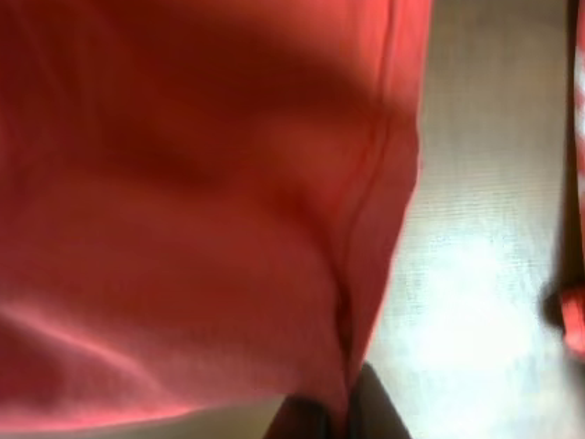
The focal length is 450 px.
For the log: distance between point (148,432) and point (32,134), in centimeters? 17.5 centimeters
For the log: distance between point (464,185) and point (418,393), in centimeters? 13.2 centimeters
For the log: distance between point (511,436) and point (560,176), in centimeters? 18.0 centimeters
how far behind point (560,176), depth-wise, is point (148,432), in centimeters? 4.1 centimeters
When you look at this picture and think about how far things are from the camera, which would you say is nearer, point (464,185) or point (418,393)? Point (464,185)
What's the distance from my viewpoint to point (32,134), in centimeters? 19.1 centimeters
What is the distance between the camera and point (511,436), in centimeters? 29.0 centimeters
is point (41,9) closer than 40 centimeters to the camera Yep
